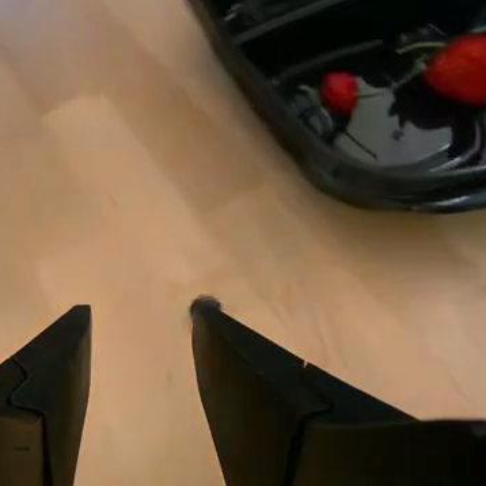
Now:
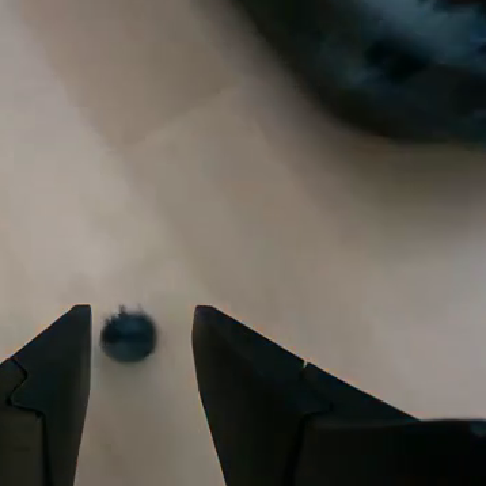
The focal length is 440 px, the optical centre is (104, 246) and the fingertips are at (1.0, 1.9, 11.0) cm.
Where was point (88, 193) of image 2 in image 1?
[182, 238]
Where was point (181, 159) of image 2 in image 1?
[239, 220]
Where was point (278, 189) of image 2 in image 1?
[299, 238]
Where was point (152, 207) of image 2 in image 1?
[221, 246]
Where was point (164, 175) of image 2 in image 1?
[229, 229]
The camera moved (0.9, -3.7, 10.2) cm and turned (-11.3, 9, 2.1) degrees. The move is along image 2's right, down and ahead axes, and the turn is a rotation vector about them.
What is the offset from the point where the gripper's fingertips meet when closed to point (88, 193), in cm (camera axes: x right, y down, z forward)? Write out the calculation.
In image 1: (182, 238)
Lens distortion: small
With the camera's turn undone = (182, 238) rotated by (11.3, -9, -2.1) degrees = (111, 149)
Shift in y = 149 - 193 = -44 px
Pixels from centre = 149 - 246 = -97 px
Depth = (focal length * move down - pixels from centre * move ahead) / shift = (440 * (-3.7) - (-97) * 10.2) / (-44) = (-1628 - (-989.4)) / (-44) = -638.6 / (-44) = 14.5 cm
Right of the camera = (x - centre x) * depth / focal length = (88 - 104) * 14.5 / 440 = -0.5 cm
Down from the camera = (y - centre y) * depth / focal length = (193 - 246) * 14.5 / 440 = -1.7 cm
Offset = (right, down, depth) - fingertips = (-0.5, -1.7, 14.5) - (1.0, 1.9, 11.0) = (-1.5, -3.6, 3.5) cm
Is that point where the fingertips would close? no
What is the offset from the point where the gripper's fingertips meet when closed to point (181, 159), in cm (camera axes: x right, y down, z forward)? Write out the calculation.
In image 1: (239, 220)
Lens distortion: small
With the camera's turn undone = (239, 220) rotated by (11.3, -9, -2.1) degrees = (167, 129)
Shift in y = 129 - 159 = -30 px
Pixels from centre = 129 - 246 = -117 px
Depth = (focal length * move down - pixels from centre * move ahead) / shift = (440 * (-3.7) - (-117) * 10.2) / (-30) = (-1628 - (-1193.4)) / (-30) = -434.6 / (-30) = 14.5 cm
Right of the camera = (x - centre x) * depth / focal length = (181 - 104) * 14.5 / 440 = 2.5 cm
Down from the camera = (y - centre y) * depth / focal length = (159 - 246) * 14.5 / 440 = -2.9 cm
Offset = (right, down, depth) - fingertips = (2.5, -2.9, 14.5) - (1.0, 1.9, 11.0) = (1.5, -4.8, 3.5) cm
Is that point where the fingertips would close? no
